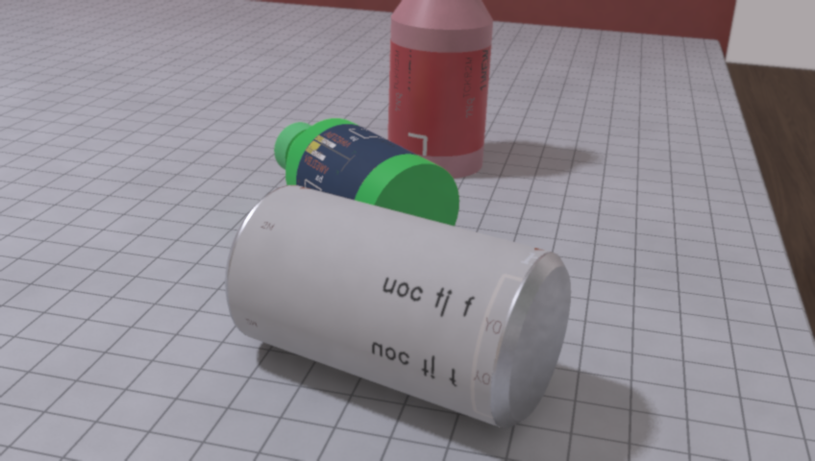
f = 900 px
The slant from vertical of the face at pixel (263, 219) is 58 deg.
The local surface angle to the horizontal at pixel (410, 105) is 90 deg.
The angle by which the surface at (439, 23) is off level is 56 deg.
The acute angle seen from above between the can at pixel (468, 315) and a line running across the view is 29 deg.
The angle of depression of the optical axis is 25 deg.
